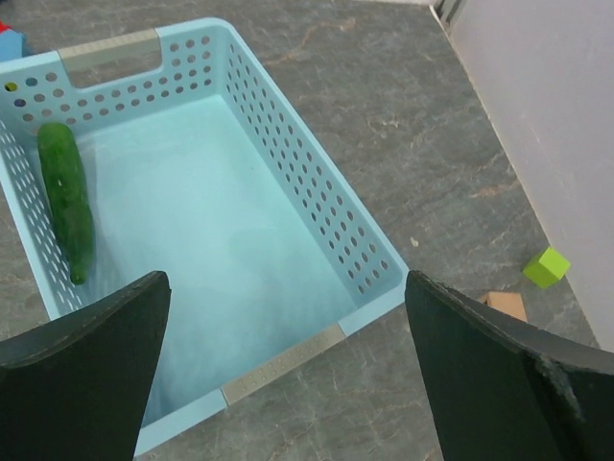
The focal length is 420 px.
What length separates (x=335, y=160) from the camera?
426 millimetres

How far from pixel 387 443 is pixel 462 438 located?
9.10 inches

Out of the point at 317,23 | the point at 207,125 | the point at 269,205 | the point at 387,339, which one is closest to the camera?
the point at 387,339

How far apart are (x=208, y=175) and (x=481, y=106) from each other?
1.138 feet

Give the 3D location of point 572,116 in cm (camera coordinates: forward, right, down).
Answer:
(44.5, 27.9, -12.0)

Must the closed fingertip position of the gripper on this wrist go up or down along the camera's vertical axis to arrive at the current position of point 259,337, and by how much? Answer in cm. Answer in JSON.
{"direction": "down", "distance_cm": 6.6}

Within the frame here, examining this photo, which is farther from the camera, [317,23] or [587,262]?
[317,23]

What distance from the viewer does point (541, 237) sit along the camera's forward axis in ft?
1.415

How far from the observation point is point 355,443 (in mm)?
302

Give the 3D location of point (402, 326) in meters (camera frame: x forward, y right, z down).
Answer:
(0.353, 0.080, 0.081)

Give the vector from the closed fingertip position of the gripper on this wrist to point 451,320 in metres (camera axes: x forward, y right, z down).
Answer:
(-0.041, 0.044, 0.006)

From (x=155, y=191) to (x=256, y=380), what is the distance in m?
0.209

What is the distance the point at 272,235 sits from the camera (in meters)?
0.368

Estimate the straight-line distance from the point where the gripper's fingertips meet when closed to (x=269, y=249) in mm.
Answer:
213

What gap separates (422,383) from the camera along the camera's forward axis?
1.091ft

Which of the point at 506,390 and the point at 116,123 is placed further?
the point at 116,123

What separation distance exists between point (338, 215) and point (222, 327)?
0.126 meters

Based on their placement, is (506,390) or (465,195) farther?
(465,195)

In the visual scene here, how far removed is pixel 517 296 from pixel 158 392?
29.6cm

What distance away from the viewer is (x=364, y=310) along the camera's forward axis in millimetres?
263

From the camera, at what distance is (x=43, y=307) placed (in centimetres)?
30.3

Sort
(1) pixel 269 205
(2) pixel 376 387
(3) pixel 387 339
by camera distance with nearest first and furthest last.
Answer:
(2) pixel 376 387
(3) pixel 387 339
(1) pixel 269 205

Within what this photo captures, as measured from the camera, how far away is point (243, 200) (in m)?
0.379

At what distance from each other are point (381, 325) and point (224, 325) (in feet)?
0.425

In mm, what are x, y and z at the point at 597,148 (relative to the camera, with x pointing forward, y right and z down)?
(419, 287, -81)

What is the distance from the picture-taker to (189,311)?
0.321m

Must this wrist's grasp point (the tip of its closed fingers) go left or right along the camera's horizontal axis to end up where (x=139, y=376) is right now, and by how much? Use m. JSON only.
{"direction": "left", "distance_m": 0.041}
